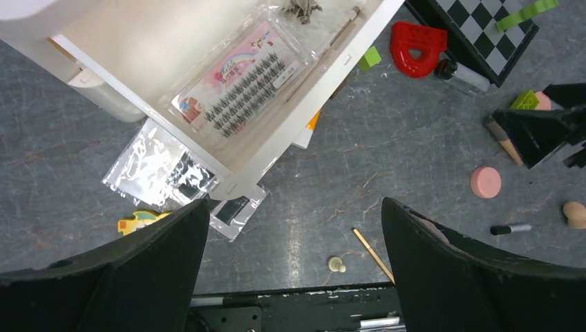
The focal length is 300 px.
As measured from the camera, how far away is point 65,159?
348mm

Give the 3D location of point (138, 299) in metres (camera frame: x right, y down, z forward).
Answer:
(-0.044, 0.037, 0.082)

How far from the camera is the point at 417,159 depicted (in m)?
0.49

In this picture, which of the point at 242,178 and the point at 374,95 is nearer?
the point at 242,178

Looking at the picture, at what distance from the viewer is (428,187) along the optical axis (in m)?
0.50

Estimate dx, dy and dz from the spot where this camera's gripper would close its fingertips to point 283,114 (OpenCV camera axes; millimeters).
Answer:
(-9, -58, 76)

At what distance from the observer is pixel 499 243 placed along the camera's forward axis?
0.55 m

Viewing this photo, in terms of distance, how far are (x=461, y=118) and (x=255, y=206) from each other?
39.3 cm

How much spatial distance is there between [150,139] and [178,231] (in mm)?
304

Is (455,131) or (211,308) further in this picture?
(455,131)

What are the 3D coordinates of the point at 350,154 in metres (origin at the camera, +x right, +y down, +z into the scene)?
(0.081, -0.019, 0.459)

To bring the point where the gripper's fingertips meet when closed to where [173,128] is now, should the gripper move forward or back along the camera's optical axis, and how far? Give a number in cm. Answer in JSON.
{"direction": "forward", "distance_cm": 2.8}

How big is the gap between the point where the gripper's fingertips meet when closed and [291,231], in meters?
0.29

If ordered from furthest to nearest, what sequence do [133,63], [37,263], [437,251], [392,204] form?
[37,263]
[133,63]
[392,204]
[437,251]

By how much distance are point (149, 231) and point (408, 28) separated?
50.0 cm

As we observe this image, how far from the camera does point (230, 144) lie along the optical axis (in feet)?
0.82

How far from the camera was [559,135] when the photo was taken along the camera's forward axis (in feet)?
0.97

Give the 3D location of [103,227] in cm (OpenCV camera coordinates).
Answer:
(-23.4, 7.3, 35.7)

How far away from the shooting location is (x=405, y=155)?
48.8 centimetres

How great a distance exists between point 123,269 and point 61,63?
20.1 centimetres

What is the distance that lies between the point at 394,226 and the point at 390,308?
1.334 ft

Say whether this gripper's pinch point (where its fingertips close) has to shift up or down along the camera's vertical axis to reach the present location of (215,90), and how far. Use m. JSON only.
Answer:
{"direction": "up", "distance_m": 0.081}

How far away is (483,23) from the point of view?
0.50m

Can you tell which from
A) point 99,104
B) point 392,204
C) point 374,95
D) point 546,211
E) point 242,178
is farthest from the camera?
point 546,211

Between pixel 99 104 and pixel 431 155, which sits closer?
pixel 99 104

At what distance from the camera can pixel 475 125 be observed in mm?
536

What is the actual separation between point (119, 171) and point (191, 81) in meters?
0.20
